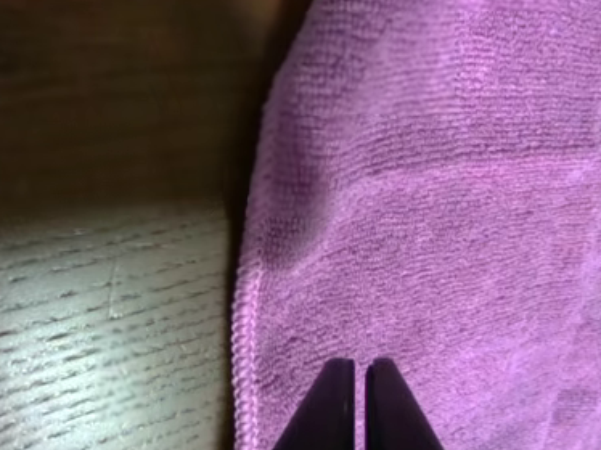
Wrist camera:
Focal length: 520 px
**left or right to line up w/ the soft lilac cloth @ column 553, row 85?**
right

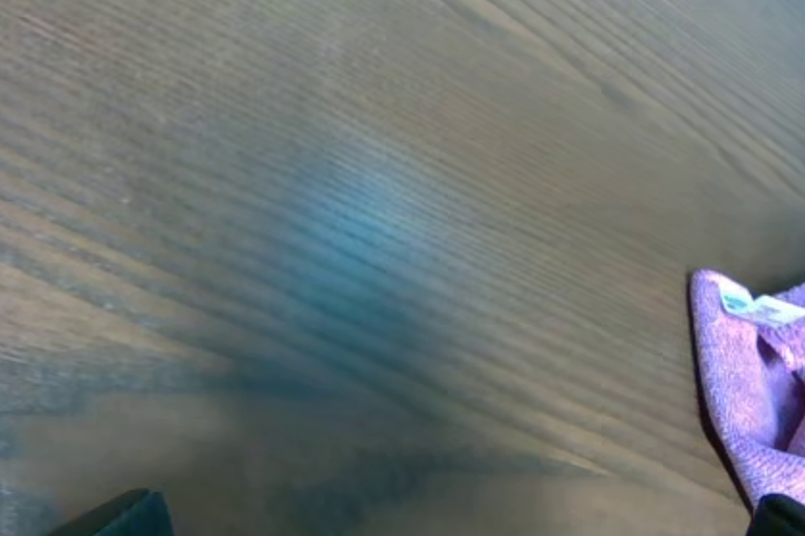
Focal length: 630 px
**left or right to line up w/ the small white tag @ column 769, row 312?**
right

